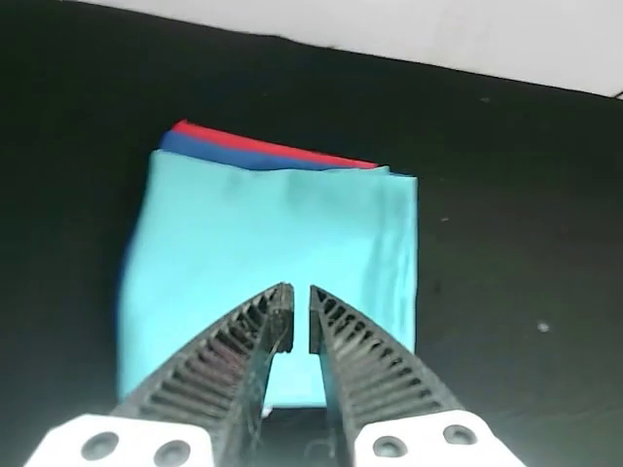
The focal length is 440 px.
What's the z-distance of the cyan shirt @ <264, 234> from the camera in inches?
11.3
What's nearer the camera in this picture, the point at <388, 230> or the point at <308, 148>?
point at <388, 230>
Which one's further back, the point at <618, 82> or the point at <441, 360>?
point at <618, 82>
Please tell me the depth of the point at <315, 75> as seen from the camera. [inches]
15.3
